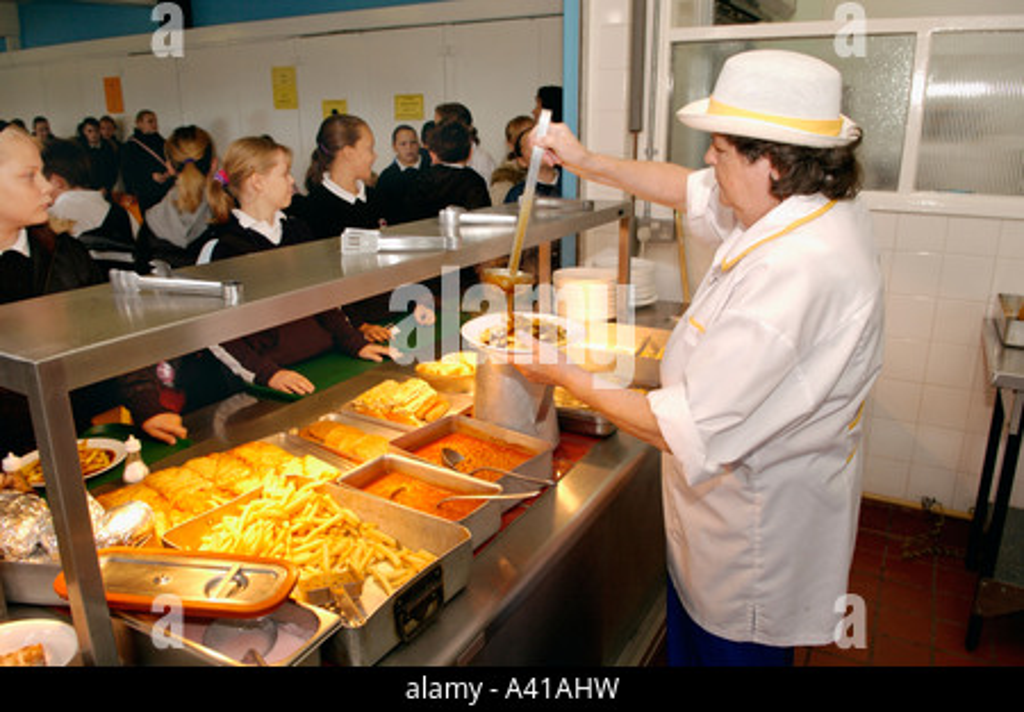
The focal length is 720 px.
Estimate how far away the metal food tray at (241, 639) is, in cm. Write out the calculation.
Opposite edges: (124, 623), (341, 623)
Physical size across the line of sight ≈ 33.6 cm
Apparent size = 341 - 124 = 217 px
Distance = focal length * physical size / apparent size = 720 * 33.6 / 217 = 111.5 cm
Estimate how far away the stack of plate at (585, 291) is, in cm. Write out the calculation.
Opposite edges: (554, 294), (616, 294)
Physical size across the line of sight ≈ 23.2 cm
Apparent size = 616 - 554 = 62 px
Distance = focal length * physical size / apparent size = 720 * 23.2 / 62 = 269.4 cm
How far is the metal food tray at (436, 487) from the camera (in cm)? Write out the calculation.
Opposite edges: (357, 467), (495, 535)
Physical size across the line of sight ≈ 34.8 cm
Apparent size = sqrt((495 - 357)^2 + (535 - 467)^2) = 154 px
Distance = focal length * physical size / apparent size = 720 * 34.8 / 154 = 162.7 cm
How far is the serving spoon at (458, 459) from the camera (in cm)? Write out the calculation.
Opposite edges: (440, 451), (553, 486)
Physical size across the line of sight ≈ 29.2 cm
Apparent size = sqrt((553 - 440)^2 + (486 - 451)^2) = 118 px
Distance = focal length * physical size / apparent size = 720 * 29.2 / 118 = 178.2 cm
